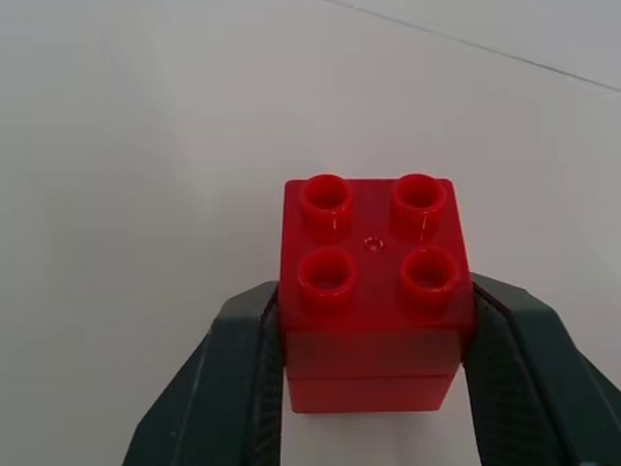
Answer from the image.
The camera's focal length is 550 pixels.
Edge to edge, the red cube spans 30 mm.
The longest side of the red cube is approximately 43 mm.
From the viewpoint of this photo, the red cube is 86 mm away.
